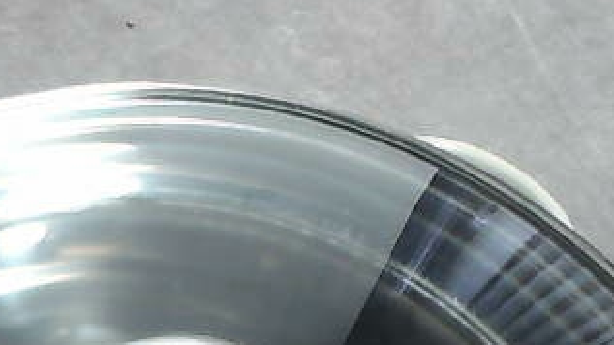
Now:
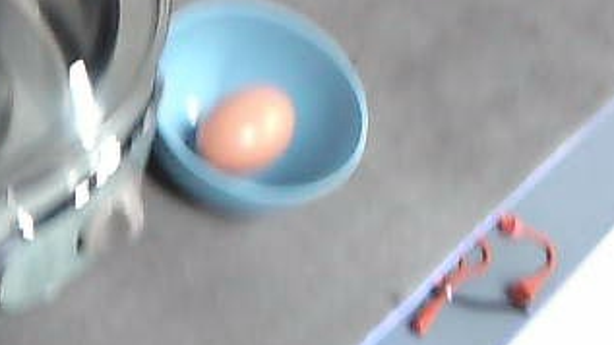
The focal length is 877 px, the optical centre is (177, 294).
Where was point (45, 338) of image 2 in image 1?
out of view
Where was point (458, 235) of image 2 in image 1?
out of view
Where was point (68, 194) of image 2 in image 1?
out of view
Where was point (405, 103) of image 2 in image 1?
out of view
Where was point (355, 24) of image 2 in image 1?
out of view
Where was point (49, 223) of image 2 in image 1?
out of view
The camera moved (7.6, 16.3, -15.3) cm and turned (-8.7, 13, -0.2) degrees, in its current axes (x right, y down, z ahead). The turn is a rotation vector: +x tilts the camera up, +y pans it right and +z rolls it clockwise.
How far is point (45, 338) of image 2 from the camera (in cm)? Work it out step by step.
Match in image 1: out of view, so can't triangulate
Estimated depth: about 41.9 cm
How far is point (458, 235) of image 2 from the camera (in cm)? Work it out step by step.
Match in image 1: out of view, so can't triangulate
Estimated depth: about 50.2 cm
